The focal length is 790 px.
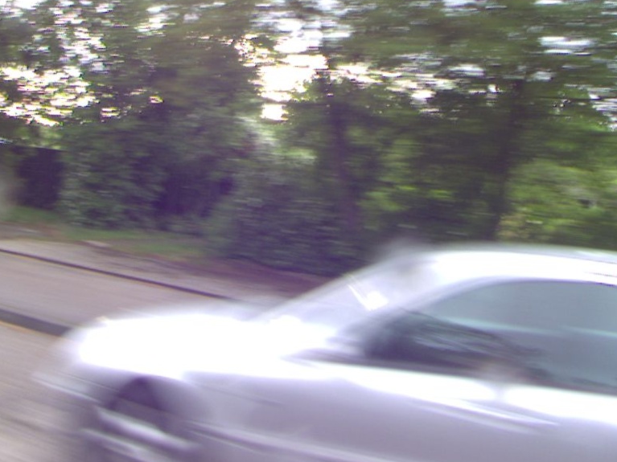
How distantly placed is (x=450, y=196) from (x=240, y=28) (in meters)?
4.95

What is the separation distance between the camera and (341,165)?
52.8ft

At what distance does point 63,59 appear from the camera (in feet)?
67.4

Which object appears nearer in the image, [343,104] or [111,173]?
[343,104]

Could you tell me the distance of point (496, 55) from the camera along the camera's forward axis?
11.3 m

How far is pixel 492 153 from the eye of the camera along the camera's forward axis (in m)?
15.2

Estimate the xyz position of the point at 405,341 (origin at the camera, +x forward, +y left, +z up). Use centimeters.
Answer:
(377, -44, -49)

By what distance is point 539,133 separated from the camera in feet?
57.0

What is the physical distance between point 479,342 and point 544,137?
11797 mm

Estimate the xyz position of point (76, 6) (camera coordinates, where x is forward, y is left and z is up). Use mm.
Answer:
(20761, 6301, 5863)

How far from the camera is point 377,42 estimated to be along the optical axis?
14020 mm

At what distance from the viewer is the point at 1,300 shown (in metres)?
7.64

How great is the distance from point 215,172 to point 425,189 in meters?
7.85

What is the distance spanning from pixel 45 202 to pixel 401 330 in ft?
77.5

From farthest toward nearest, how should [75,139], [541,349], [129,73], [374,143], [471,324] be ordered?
[75,139]
[129,73]
[374,143]
[471,324]
[541,349]

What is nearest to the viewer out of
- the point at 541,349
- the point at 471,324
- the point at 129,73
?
the point at 541,349

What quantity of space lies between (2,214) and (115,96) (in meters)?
4.53

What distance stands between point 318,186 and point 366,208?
1862 millimetres

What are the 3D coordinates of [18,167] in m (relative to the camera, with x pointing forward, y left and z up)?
(23.63, 8.94, 1.88)

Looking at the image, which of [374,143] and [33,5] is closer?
[374,143]

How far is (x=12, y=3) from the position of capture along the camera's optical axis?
2465 cm

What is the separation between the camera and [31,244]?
53.7ft

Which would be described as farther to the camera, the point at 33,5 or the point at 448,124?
the point at 33,5
